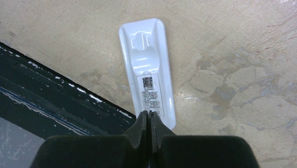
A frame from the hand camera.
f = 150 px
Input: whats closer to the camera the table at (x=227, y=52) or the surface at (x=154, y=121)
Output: surface at (x=154, y=121)
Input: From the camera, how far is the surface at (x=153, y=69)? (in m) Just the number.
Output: 0.165
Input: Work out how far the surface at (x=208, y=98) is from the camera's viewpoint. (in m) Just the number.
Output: 0.187
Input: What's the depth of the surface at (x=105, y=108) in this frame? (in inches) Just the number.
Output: 8.2
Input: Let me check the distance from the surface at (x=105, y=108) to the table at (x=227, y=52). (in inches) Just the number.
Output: 6.6
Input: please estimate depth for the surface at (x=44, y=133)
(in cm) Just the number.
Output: 23.0
